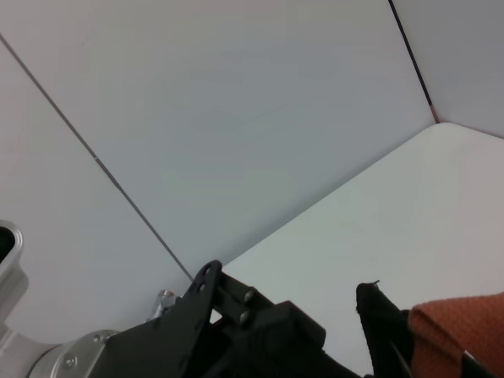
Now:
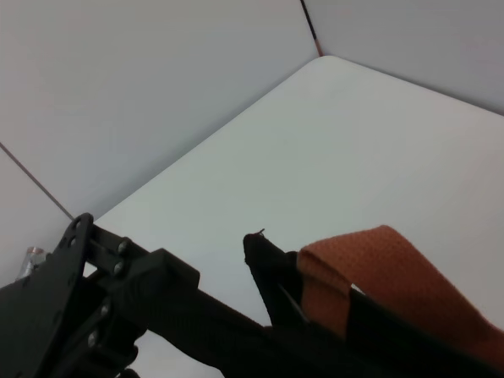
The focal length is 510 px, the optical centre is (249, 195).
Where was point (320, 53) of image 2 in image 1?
[437, 120]
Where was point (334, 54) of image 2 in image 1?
[452, 121]
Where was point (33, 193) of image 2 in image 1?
[156, 247]
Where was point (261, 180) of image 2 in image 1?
[372, 245]
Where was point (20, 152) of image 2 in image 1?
[148, 210]
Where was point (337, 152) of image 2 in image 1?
[454, 220]
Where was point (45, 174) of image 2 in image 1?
[167, 230]
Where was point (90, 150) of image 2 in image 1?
[208, 209]
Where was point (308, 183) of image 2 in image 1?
[422, 250]
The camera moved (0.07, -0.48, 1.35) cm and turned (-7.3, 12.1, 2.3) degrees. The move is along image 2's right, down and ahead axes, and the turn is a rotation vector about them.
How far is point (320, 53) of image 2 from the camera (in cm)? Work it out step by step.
Same point in image 1: (437, 120)
Lens distortion: small
Corrected for the turn = (437, 120) rotated by (7.3, -12.1, -2.3) degrees = (321, 52)
Parallax in x = 321 - 320 = 1 px, too small to triangulate
Estimated depth: about 75.1 cm
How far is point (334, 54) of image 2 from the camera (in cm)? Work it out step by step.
Same point in image 1: (452, 121)
Lens distortion: small
Corrected for the turn = (452, 121) rotated by (7.3, -12.1, -2.3) degrees = (335, 53)
Parallax in x = 335 - 334 = 1 px, too small to triangulate
Estimated depth: about 71.8 cm
